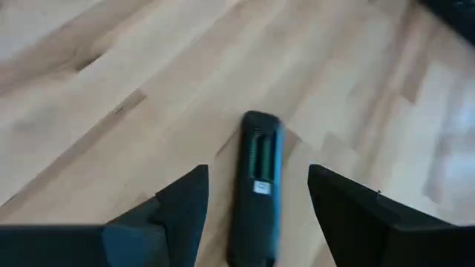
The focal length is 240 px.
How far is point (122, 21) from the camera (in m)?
0.236
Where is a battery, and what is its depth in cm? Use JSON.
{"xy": [261, 151], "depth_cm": 21.5}
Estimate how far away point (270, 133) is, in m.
0.224
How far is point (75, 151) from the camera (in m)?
0.182
